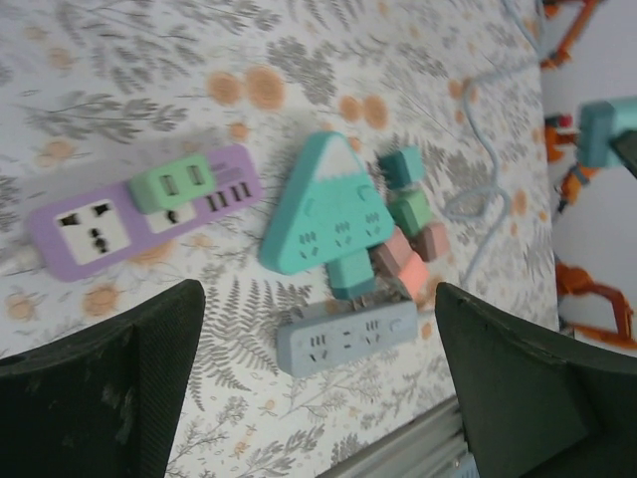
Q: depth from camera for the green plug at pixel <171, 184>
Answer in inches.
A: 9.1
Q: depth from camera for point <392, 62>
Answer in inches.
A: 18.7
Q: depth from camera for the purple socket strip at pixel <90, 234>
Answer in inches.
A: 9.6
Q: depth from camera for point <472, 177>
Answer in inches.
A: 22.6
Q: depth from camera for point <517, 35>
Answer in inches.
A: 26.7
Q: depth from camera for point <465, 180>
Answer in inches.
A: 22.2
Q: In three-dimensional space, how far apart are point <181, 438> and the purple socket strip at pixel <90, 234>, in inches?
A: 6.9
